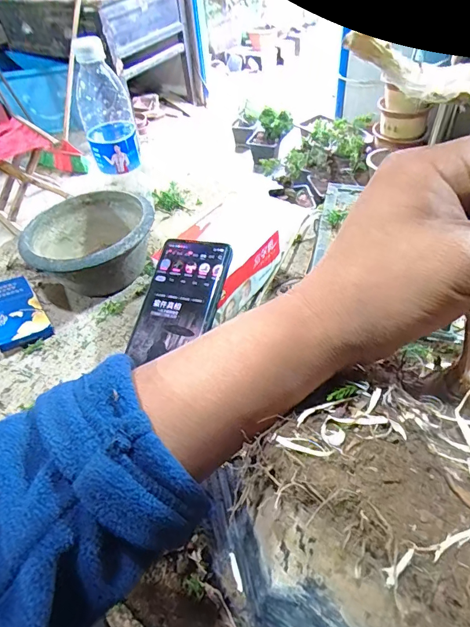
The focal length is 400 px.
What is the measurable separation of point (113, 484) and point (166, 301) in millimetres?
250

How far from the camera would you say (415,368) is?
0.24m

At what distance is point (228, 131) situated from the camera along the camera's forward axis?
221.9 cm

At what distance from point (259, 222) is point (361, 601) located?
39.6cm

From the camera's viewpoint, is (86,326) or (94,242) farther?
(94,242)

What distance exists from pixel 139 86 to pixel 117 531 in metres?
2.32

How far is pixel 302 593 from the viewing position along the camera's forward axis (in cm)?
15.9

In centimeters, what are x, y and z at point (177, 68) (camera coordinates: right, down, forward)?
(-29.1, -123.2, 203.2)

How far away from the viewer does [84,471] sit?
0.512ft

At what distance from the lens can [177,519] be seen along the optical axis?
0.579ft

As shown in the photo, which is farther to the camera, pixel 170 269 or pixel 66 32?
pixel 66 32

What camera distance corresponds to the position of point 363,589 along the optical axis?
14.3 centimetres

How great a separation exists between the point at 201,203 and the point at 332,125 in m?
1.22

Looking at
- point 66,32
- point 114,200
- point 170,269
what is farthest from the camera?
point 66,32

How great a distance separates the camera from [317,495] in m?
0.15

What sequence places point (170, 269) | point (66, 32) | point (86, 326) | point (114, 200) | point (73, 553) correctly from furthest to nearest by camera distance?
1. point (66, 32)
2. point (114, 200)
3. point (86, 326)
4. point (170, 269)
5. point (73, 553)

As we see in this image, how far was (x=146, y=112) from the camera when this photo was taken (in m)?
2.04

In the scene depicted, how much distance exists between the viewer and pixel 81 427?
0.17 meters

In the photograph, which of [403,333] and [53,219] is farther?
[53,219]

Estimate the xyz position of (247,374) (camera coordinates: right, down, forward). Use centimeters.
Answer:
(0.5, 2.7, 17.4)

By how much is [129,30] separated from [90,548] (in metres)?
2.00

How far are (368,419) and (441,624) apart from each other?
0.07 meters

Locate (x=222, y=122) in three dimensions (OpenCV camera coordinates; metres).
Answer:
(-0.066, -1.050, 2.217)
